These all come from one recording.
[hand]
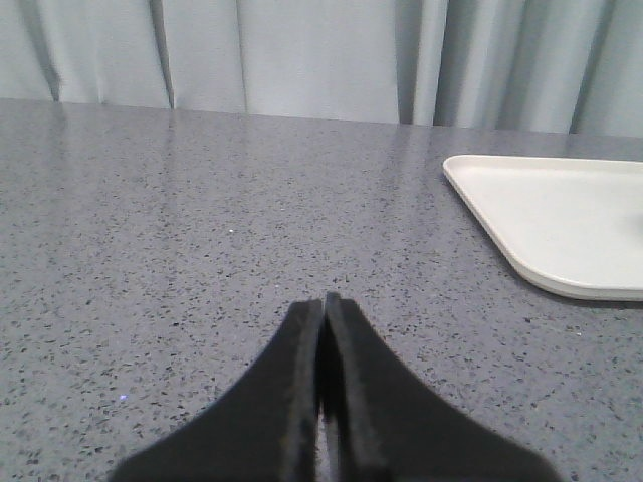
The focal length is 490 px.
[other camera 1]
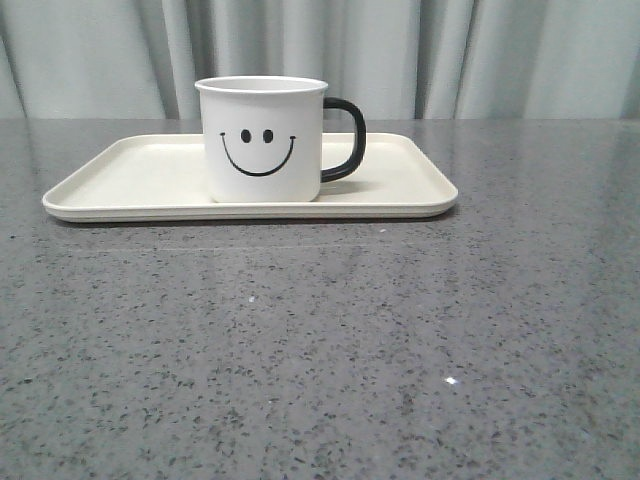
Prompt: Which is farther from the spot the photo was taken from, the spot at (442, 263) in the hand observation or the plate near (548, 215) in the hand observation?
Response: the plate near (548, 215) in the hand observation

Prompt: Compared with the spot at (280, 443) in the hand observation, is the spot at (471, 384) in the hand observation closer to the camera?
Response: no

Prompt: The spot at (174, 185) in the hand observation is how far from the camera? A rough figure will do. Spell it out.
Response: thirty-eight centimetres

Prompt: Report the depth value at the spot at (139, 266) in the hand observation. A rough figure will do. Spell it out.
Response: twenty-eight centimetres

